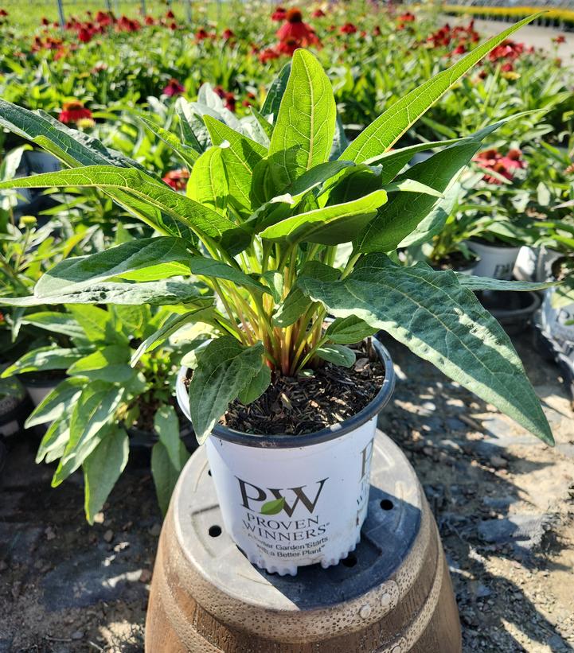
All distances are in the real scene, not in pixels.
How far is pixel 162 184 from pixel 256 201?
0.13 meters

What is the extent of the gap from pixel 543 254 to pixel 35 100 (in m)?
2.93

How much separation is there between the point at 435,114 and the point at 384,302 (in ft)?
10.3

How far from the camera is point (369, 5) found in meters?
7.99

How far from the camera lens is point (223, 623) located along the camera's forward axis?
858 mm

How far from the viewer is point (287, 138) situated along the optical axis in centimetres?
64

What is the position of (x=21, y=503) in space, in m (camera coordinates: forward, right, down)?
(1.65, -0.84, 0.56)

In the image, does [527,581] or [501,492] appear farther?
[501,492]

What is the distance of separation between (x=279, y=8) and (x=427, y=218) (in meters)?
3.97

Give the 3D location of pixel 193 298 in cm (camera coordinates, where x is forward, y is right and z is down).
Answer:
(73, -13, -4)

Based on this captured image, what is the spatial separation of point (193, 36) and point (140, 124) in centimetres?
395

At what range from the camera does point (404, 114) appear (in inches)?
24.7

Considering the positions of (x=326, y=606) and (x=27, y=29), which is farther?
(x=27, y=29)

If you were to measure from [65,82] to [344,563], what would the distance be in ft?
11.6

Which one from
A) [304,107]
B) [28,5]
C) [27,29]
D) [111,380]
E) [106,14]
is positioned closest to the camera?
[304,107]

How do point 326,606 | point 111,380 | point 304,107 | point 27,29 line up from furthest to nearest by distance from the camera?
point 27,29 → point 111,380 → point 326,606 → point 304,107

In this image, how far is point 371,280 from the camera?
0.62m

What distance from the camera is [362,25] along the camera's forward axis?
19.1ft

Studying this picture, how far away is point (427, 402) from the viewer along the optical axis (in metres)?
2.04

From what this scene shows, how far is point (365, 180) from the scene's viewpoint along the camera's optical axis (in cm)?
65

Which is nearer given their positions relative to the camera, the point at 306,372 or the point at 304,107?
the point at 304,107

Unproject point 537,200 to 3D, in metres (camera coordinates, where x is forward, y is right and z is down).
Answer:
(2.31, 1.11, -0.56)

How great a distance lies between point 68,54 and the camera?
4320 mm
